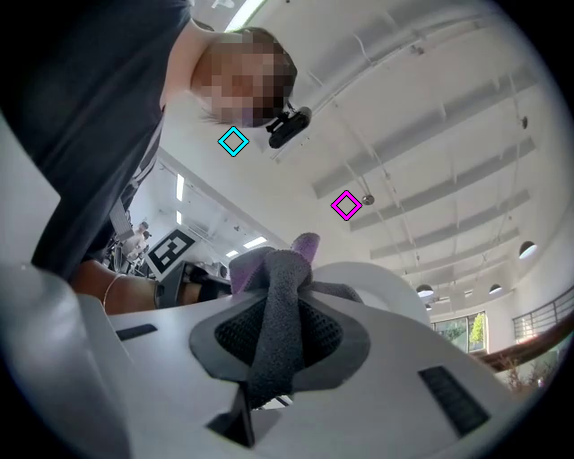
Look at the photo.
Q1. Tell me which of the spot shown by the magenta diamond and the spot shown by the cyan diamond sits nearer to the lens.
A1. spot shown by the cyan diamond

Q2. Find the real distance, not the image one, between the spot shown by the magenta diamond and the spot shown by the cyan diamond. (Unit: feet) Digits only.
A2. 9.4

